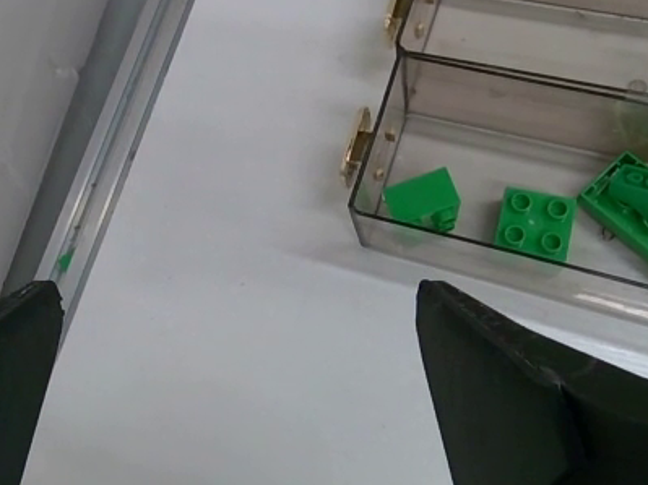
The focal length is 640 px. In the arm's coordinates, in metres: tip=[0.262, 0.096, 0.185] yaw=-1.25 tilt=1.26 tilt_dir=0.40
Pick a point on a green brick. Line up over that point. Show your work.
Green brick: at (536, 219)
Going straight down, the gripper lands at: (328, 381)
Gap right in the image ≈ 0.101 m
Gap up in the image ≈ 0.067 m
Image right, in the arm's axes = (cos(yaw), sin(yaw)) = (cos(-1.25), sin(-1.25)) = (0.315, -0.949)
Image up, in the arm's axes = (-sin(yaw), cos(yaw)) = (0.949, 0.315)
Move = gap right · image right + gap up · image up = 0.101 · (0.315, -0.949) + 0.067 · (0.949, 0.315) = (0.095, -0.075) m
Target = tip + move = (0.262, 0.096) + (0.095, -0.075) = (0.357, 0.021) m
Length of the move = √(0.095² + (-0.075)²) = 0.121 m
Lined up already (within 0.02 m)? 0.121 ≥ 0.02, so no
